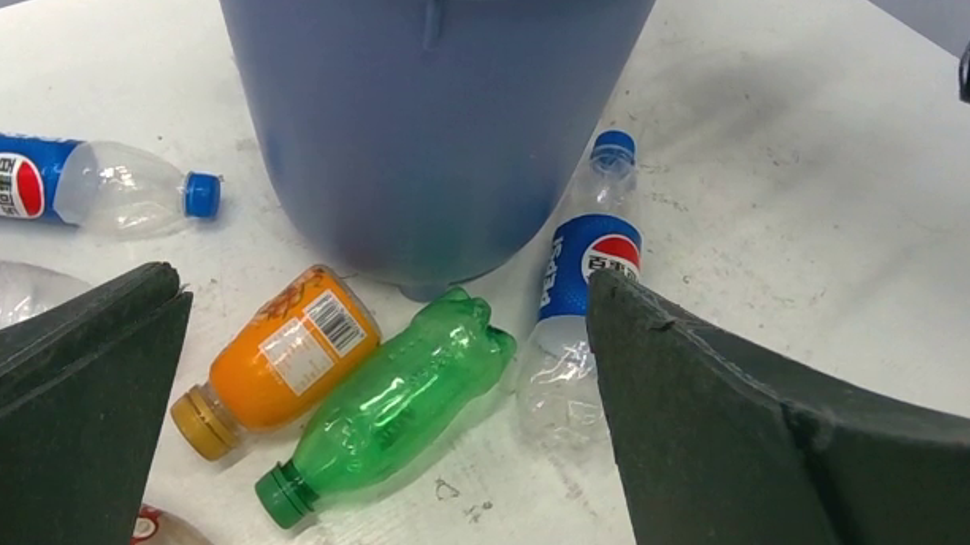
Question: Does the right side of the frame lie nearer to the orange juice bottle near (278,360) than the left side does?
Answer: No

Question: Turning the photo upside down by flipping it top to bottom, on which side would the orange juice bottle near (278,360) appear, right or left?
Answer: Left

